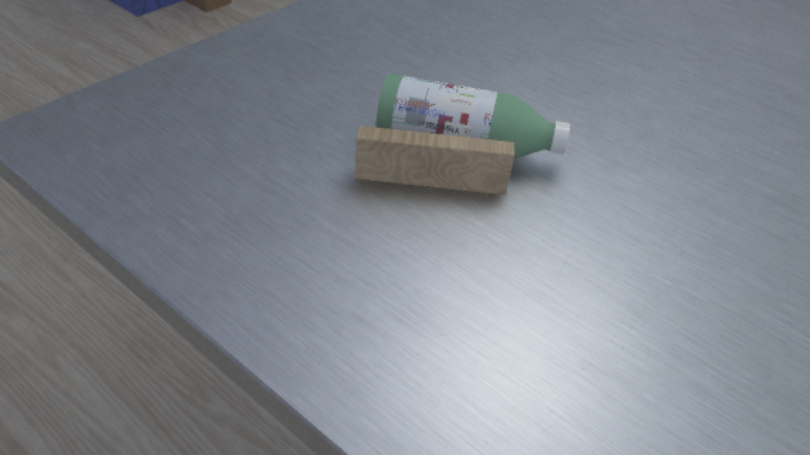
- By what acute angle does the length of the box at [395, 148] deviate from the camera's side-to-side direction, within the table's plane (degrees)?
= 5
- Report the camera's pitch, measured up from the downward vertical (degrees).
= 48
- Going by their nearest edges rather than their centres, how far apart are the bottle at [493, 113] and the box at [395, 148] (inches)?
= 0.3
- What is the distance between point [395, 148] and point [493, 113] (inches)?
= 3.8
